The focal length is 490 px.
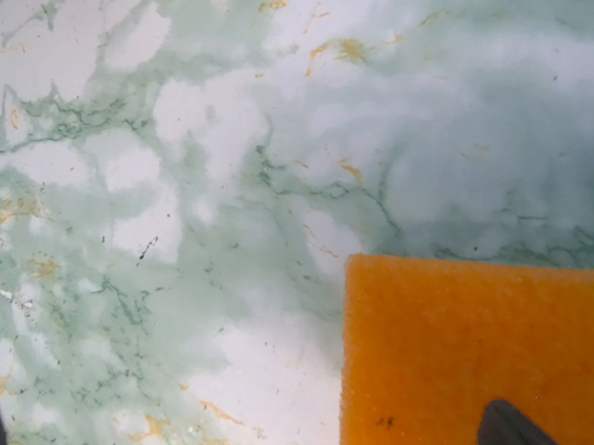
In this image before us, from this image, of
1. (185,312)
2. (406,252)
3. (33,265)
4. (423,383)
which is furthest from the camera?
(33,265)

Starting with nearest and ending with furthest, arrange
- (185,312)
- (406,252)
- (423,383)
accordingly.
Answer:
(423,383) → (406,252) → (185,312)

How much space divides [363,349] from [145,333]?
0.311ft

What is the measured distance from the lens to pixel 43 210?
0.227m

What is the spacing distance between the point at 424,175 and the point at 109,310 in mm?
137

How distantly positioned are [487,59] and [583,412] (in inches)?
3.67

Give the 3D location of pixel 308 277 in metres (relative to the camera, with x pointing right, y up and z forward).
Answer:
(0.004, -0.017, 0.173)

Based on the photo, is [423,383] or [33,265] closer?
[423,383]

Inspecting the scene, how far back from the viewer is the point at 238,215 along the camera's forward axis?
18.6 cm

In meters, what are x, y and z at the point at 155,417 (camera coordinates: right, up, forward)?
(-0.055, -0.069, 0.192)

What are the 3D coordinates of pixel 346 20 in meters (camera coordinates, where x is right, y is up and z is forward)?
(0.018, 0.070, 0.175)

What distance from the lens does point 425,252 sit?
0.526 feet

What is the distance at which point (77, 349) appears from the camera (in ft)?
0.691

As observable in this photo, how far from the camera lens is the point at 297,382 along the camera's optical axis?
6.79 inches

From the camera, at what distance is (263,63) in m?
0.187

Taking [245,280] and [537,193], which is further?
[245,280]

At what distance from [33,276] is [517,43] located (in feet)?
0.722

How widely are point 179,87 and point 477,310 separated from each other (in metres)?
0.139

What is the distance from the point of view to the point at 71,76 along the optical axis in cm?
22.9

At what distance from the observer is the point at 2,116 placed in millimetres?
248

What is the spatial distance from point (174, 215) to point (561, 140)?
5.32 inches

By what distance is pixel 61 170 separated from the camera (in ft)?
0.740

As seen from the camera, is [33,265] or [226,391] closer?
[226,391]
